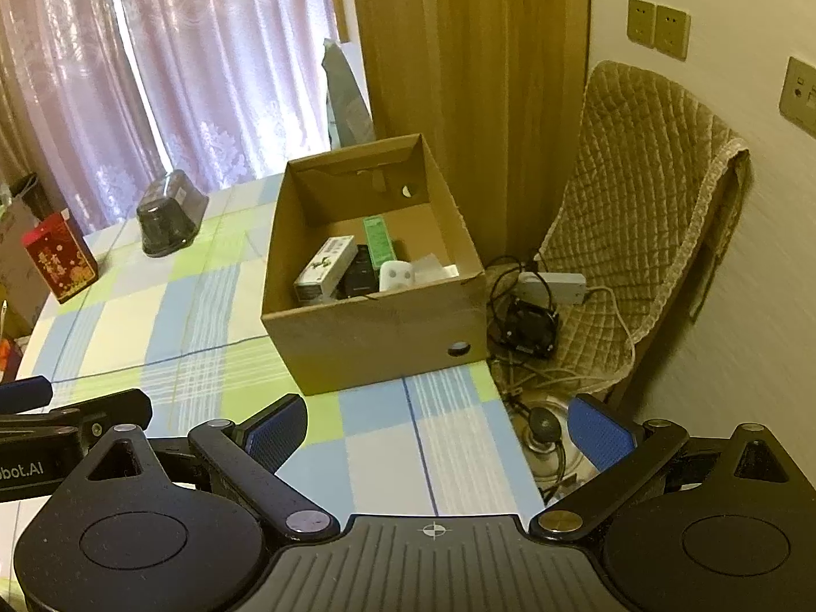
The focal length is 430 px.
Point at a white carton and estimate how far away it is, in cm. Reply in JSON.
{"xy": [314, 287], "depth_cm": 48.1}
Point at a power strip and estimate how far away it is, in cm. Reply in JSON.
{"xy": [567, 287], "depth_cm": 92.1}
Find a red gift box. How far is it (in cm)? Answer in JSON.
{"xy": [65, 276], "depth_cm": 59.6}
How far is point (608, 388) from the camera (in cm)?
80.4
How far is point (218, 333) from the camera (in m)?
0.54
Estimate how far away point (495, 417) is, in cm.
42.0
